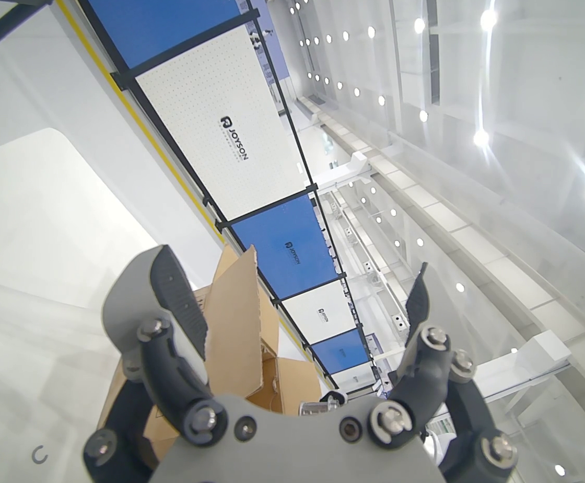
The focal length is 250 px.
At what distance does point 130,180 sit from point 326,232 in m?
2.24

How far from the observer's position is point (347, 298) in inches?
159.68

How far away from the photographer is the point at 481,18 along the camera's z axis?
3.12 m

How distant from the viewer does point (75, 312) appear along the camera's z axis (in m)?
0.36

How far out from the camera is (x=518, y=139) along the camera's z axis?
3.46 meters

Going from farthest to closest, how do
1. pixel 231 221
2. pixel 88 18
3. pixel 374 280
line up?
pixel 374 280 → pixel 231 221 → pixel 88 18

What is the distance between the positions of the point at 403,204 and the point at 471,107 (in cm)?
310.1

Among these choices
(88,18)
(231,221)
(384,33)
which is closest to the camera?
(88,18)

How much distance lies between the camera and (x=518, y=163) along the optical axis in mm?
3739

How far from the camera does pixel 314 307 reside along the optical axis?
408.9cm

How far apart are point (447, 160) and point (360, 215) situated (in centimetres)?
324.3

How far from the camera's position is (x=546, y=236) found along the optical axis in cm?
383.9

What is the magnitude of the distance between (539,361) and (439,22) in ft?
20.17

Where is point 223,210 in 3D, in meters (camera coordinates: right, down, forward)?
(-0.781, -0.353, 2.854)

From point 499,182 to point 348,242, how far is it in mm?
4050

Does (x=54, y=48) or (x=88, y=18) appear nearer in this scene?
(x=54, y=48)

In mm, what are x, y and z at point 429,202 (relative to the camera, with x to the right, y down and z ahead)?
(3343, -955, 6049)

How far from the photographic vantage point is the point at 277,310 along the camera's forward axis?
404.9 centimetres

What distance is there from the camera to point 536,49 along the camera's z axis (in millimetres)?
2690

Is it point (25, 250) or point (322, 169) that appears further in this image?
point (322, 169)

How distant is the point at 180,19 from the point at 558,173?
4813 mm

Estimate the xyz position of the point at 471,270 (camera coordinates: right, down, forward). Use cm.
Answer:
(406.7, 65.6, 545.8)
